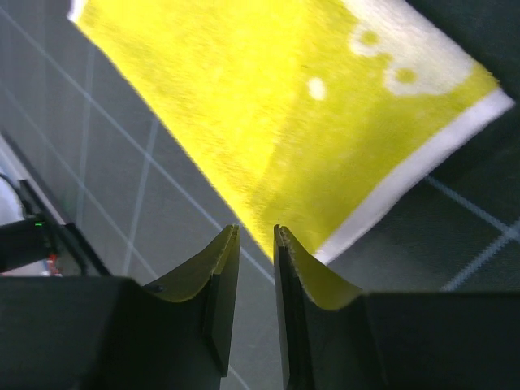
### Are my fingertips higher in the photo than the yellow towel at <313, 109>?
No.

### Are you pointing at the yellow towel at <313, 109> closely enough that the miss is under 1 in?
no

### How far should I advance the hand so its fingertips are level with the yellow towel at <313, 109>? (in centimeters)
Around 4.1 cm to go.

